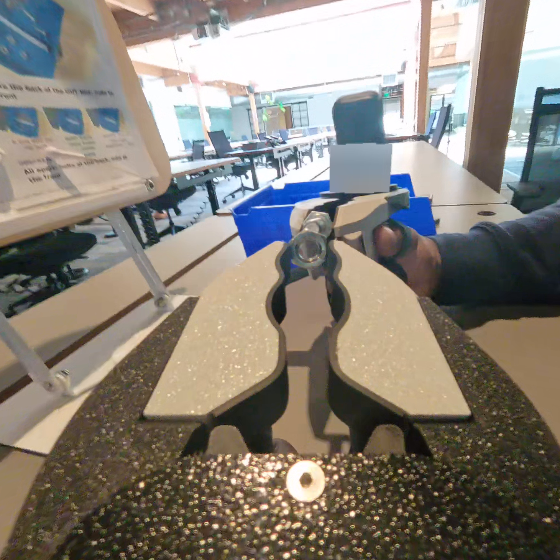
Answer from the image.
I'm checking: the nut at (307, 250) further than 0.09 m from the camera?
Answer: yes
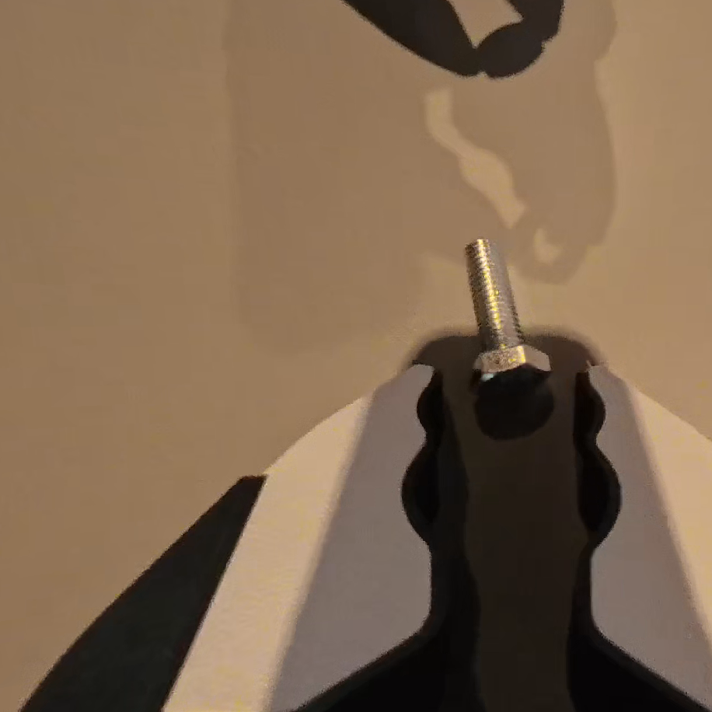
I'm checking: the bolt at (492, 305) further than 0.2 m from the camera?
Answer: no
